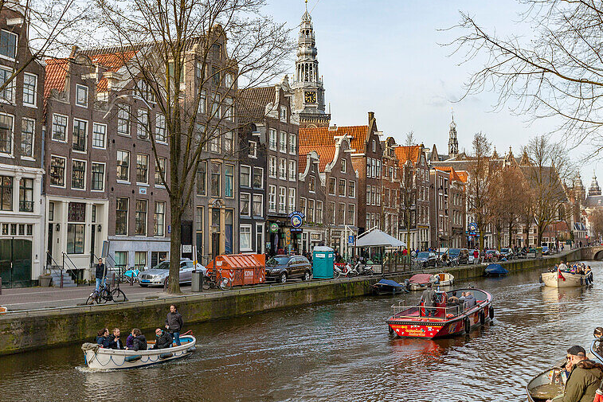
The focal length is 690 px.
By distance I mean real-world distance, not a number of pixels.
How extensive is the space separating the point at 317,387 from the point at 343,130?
60.9 metres

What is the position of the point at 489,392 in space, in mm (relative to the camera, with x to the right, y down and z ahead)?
(4818, 4917, 17727)

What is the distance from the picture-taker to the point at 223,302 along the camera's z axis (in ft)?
114

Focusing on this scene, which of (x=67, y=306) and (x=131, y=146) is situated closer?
(x=67, y=306)

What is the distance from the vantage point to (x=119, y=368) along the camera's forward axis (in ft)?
71.4

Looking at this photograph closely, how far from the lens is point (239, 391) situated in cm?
1877

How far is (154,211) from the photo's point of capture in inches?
2011

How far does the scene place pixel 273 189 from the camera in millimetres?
61822

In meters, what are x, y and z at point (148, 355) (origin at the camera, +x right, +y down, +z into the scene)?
(-4.81, 4.87, 22.34)

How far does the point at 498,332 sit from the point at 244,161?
32.8 meters

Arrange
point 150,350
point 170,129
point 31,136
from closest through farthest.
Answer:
point 150,350
point 170,129
point 31,136

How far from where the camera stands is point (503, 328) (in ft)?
101

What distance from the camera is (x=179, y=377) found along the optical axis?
817 inches

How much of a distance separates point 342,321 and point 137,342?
525 inches

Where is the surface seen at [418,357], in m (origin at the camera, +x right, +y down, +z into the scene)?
(3.98, 5.30, 23.57)

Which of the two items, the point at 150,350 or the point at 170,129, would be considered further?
the point at 170,129

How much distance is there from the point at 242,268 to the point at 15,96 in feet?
53.9

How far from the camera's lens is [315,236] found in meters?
67.5

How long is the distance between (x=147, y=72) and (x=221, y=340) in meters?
15.6

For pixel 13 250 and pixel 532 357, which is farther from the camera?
pixel 13 250

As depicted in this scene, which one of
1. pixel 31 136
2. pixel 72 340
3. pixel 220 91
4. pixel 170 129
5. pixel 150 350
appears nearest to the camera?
pixel 150 350

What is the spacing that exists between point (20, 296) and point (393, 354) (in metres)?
19.1

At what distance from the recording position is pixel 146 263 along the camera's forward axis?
50.3 m
